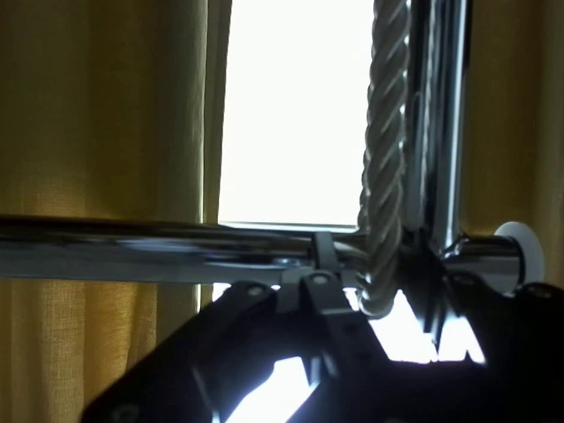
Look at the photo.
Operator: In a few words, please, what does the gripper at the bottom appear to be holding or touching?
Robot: A pale twisted rope, it appears
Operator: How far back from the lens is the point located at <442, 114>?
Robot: 176 mm
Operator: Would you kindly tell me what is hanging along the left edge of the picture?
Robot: It is a yellowish-brown fabric curtain hanging in folds.
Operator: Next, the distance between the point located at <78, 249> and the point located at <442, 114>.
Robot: 155 mm
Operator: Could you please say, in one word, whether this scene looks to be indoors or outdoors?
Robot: Indoors
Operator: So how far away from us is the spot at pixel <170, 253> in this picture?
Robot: 178 mm
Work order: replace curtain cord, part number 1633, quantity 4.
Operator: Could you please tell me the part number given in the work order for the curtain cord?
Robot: The part number for the curtain cord is 1633.
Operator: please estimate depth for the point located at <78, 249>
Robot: 176 mm
